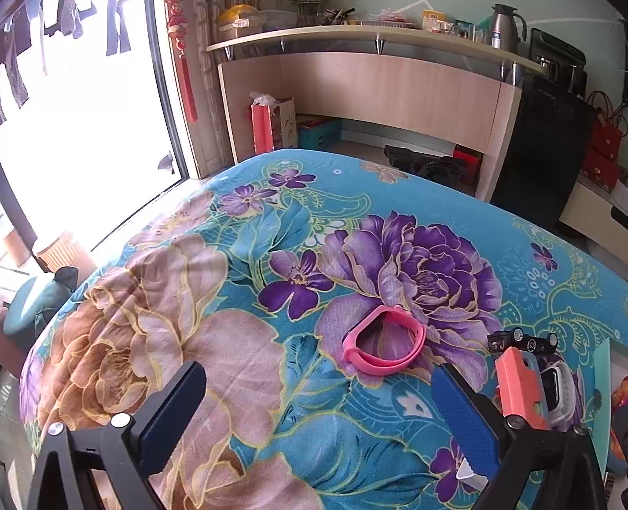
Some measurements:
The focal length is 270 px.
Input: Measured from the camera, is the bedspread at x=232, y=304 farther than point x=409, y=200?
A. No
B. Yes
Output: A. No
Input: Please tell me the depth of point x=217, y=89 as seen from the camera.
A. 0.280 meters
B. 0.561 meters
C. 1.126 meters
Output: C. 1.126 meters
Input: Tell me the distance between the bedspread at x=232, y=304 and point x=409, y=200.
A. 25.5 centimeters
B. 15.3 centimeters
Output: A. 25.5 centimeters
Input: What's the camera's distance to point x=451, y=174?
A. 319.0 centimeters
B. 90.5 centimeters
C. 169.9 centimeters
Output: B. 90.5 centimeters
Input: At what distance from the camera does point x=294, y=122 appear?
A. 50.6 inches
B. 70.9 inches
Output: A. 50.6 inches
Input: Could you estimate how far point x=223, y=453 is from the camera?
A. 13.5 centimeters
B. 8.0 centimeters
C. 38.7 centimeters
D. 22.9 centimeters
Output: A. 13.5 centimeters
